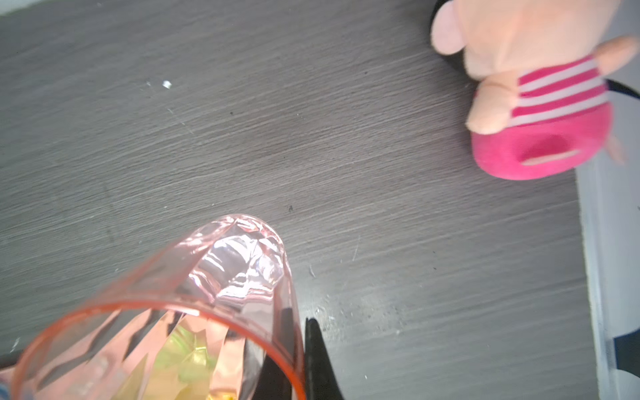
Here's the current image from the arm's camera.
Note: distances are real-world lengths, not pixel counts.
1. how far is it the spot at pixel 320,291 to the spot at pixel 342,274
3.1 centimeters
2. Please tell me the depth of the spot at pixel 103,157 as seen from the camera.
24.6 centimeters
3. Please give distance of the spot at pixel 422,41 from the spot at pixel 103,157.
35.5 centimeters
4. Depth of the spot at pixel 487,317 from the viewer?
25.2 centimeters
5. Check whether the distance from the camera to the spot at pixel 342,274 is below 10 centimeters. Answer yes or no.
no
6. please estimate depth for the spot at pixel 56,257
26.2 centimeters
